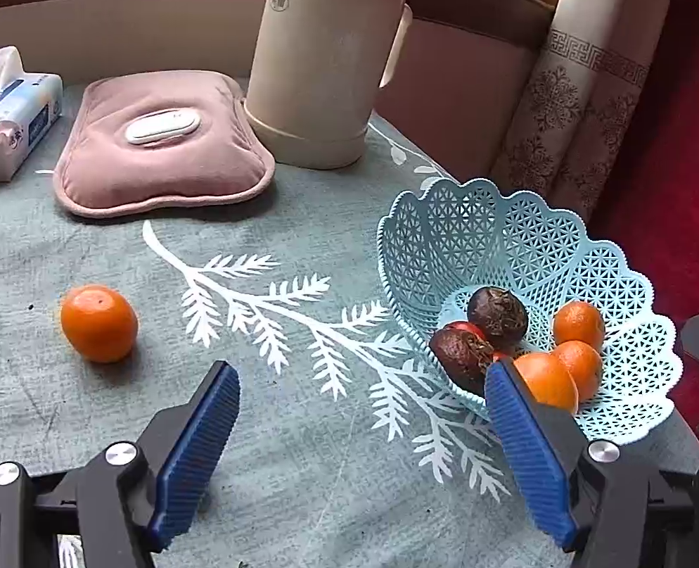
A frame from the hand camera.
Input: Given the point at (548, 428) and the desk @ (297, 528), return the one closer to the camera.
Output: the point at (548, 428)
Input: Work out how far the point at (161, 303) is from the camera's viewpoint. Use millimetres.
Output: 231 millimetres
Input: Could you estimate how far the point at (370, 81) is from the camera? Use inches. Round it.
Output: 14 inches
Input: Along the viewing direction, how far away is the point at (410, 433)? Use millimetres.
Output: 213 millimetres
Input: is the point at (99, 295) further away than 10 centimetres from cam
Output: yes
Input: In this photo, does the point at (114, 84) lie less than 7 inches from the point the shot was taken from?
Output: no
